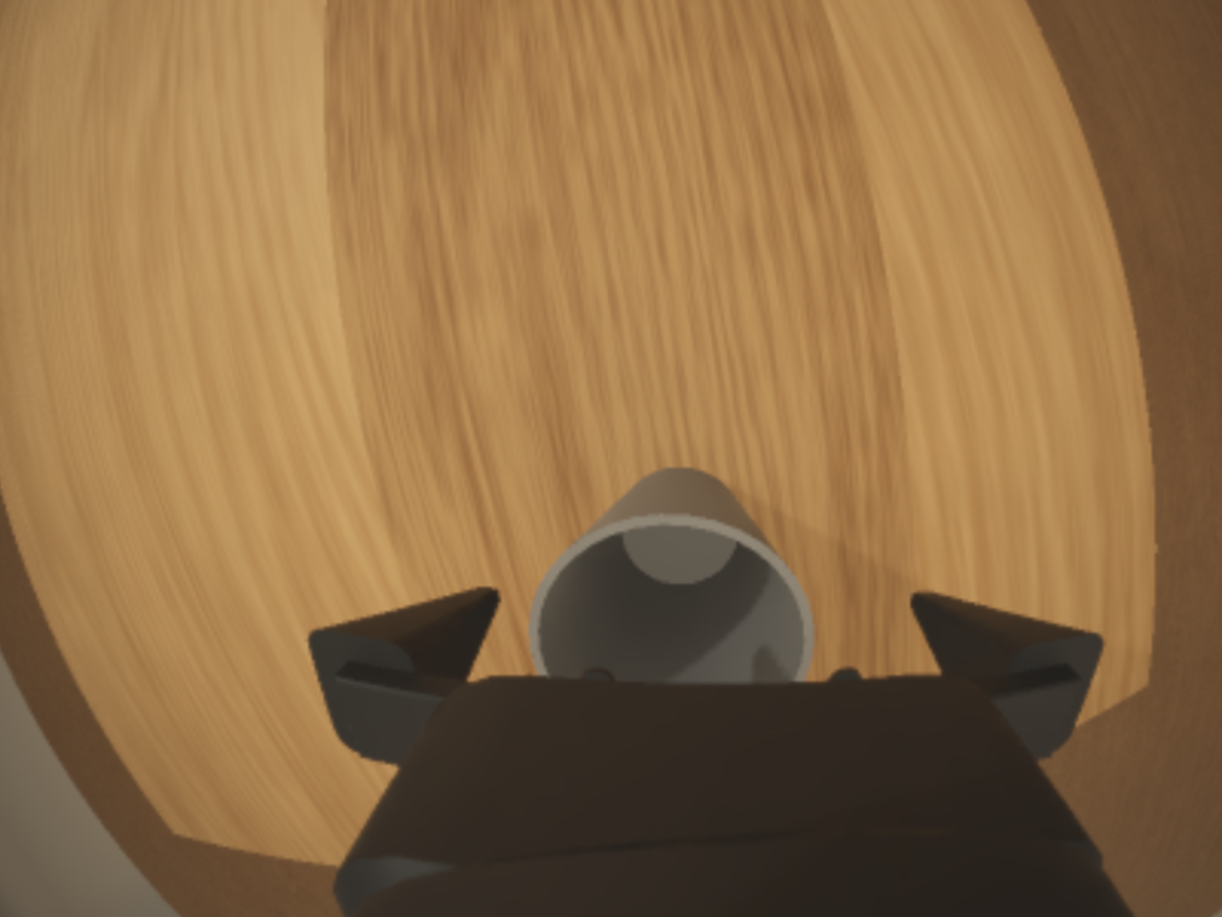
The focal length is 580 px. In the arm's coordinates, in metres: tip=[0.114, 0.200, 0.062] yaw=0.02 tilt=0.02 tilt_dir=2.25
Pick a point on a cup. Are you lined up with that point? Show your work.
Cup: pixel (673, 594)
Going straight down, the gripper lands at: (703, 497)
Error right in the picture: about -0.011 m
Error up in the picture: about -0.060 m
Picture right, in the arm's axes = (cos(yaw), sin(yaw)) = (cos(0.02), sin(0.02)) = (1.000, 0.020)
Picture up, in the arm's axes = (-sin(yaw), cos(yaw)) = (-0.020, 1.000)
Move = error right * picture right + error up * picture up = -0.011 * (1.000, 0.020) + (-0.060) * (-0.020, 1.000) = (-0.010, -0.060) m
Goal = tip + move = (0.114, 0.200) + (-0.010, -0.060) = (0.104, 0.140) m
Distance to move = sqrt((-0.010)^2 + (-0.060)^2) = 0.061 m
Lined up (within 0.02 m)? 0.061 >= 0.02, so no
